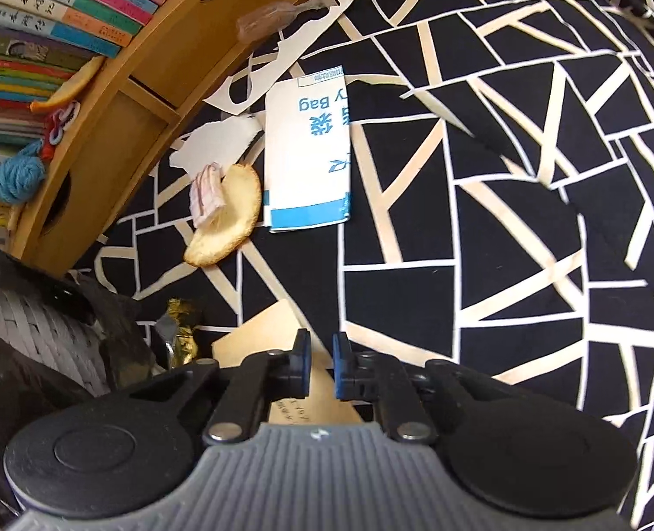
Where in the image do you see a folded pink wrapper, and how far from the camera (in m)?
(205, 196), 0.197 m

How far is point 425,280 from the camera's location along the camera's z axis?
17.1cm

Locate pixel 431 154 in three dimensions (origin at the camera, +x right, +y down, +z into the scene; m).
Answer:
(0.062, -0.065, 0.177)

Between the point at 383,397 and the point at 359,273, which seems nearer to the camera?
the point at 383,397

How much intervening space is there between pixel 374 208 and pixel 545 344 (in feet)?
0.414

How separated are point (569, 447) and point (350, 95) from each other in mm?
217

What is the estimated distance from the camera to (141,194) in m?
0.237

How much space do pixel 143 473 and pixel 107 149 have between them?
257mm

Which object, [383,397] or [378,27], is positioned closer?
[383,397]

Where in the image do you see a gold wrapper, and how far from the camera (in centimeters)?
(179, 335), 18.0 centimeters

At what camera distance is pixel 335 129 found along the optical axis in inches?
7.69

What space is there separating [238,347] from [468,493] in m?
0.165

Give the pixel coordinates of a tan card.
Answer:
(272,331)

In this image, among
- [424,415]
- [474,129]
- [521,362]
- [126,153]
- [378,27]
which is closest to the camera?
[424,415]

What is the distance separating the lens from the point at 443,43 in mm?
182

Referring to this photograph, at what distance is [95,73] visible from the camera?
172mm

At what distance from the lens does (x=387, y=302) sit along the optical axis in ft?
0.576

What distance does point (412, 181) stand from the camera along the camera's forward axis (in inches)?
7.05

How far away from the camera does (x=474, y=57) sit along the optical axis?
0.173m

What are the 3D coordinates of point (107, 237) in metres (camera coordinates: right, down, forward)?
(-0.200, -0.025, 0.246)

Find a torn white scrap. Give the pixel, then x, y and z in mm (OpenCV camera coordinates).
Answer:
(215, 145), at (-81, -88, 215)
